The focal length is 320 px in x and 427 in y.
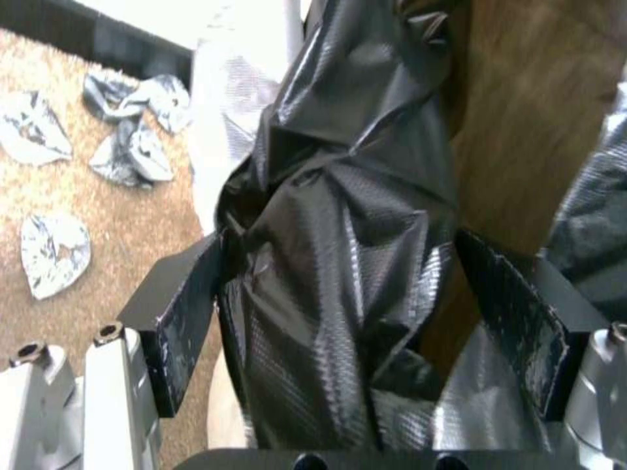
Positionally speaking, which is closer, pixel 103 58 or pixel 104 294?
pixel 104 294

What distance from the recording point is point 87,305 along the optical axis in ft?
0.888

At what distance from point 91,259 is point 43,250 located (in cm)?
3.4

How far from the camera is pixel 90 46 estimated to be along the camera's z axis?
336 millimetres

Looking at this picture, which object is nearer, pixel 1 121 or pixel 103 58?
pixel 1 121

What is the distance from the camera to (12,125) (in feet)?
0.934

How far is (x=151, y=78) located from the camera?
0.372 metres

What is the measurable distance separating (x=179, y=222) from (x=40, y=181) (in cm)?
12.0

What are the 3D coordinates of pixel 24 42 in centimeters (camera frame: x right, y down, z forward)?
(-28.9, -14.6, 31.5)

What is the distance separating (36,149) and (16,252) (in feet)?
0.253

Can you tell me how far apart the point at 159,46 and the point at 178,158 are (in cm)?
9.6

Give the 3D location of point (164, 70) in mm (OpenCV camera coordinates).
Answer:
(-175, -147, 371)

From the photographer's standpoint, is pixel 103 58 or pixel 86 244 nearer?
pixel 86 244

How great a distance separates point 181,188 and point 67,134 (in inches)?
4.36

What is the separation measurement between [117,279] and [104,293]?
0.047 ft

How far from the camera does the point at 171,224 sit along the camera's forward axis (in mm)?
331

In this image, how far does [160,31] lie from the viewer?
344mm

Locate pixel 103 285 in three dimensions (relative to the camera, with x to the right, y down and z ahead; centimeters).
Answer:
(-18.7, 3.3, 28.1)

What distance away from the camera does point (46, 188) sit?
0.930 feet

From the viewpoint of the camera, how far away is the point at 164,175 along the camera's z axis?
1.127 ft

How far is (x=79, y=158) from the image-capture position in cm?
30.6
